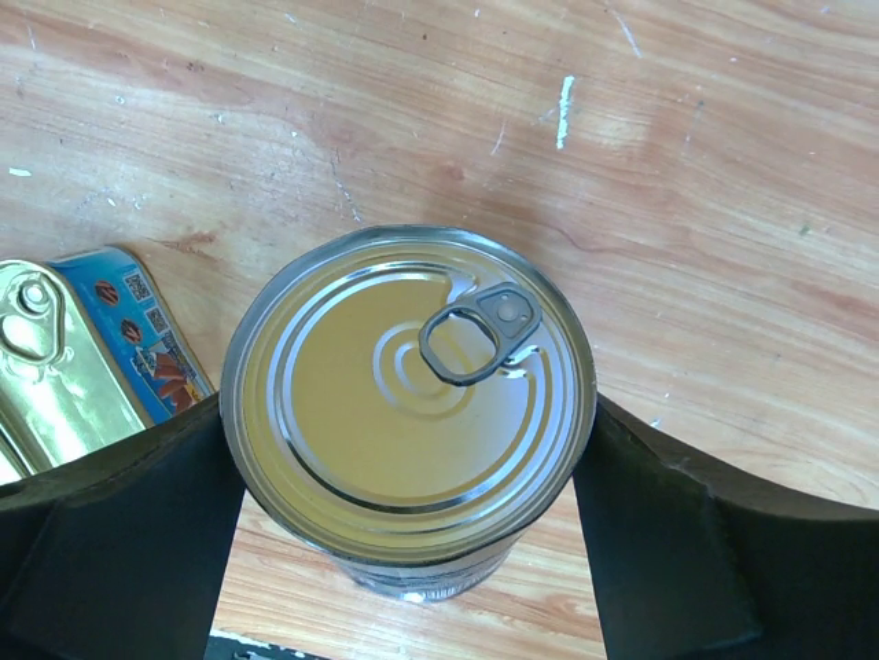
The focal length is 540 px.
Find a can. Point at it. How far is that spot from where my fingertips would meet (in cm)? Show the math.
Where the fingertips would meet: at (412, 397), depth ~ 14.9 cm
Can: at (407, 388), depth ~ 11.9 cm
Ahead = object depth - fingertip depth = 11.9 - 14.9 = -3.0 cm
Right of the fingertips ~ 0.0 cm
Down from the fingertips ~ -0.6 cm
Distance = sqrt(ahead**2 + right**2 + down**2) = sqrt((-3.0)**2 + 0.0**2 + (-0.6)**2) = 3.1 cm
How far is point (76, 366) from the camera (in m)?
0.188
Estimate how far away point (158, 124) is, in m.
0.209
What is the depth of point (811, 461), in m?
0.241
